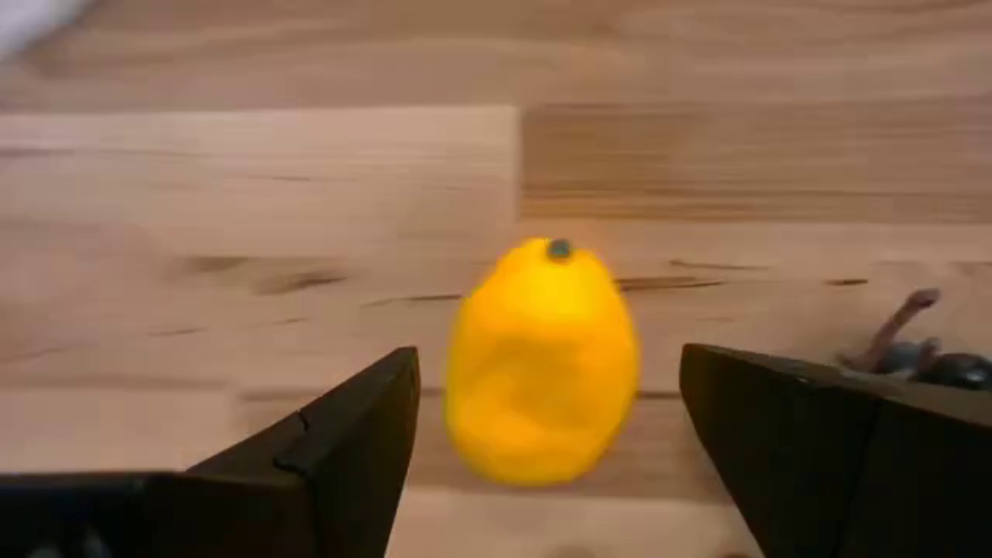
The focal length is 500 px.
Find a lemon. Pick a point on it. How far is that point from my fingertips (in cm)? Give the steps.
Where the fingertips would meet: pixel (553, 364), depth ≈ 10.9 cm
Lemon: pixel (543, 361), depth ≈ 12.5 cm
Forward = object depth - fingertip depth = 12.5 - 10.9 = 1.6 cm
Right of the fingertips ≈ -0.1 cm
Down from the fingertips ≈ 0.2 cm
Distance = √(forward² + right² + down²) = √(1.6² + (-0.1)² + 0.2²) = 1.6 cm
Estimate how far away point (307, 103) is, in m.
0.147
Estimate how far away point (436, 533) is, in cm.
19.9
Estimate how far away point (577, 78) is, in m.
0.137
